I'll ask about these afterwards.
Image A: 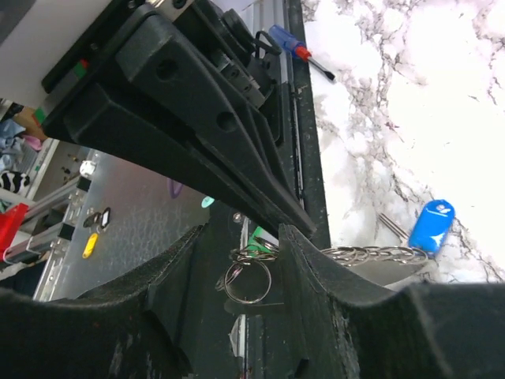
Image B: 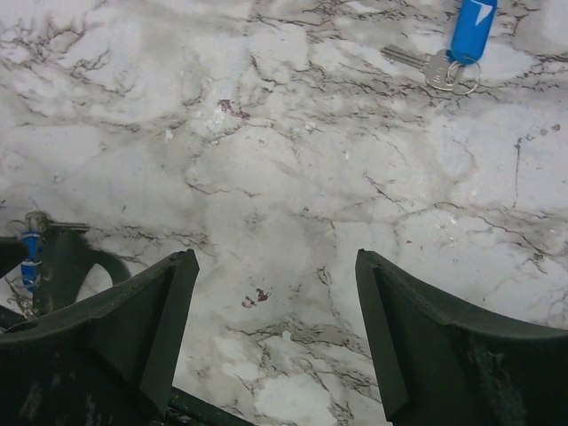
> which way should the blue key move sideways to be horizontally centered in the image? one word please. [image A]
left
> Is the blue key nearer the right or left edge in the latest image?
right
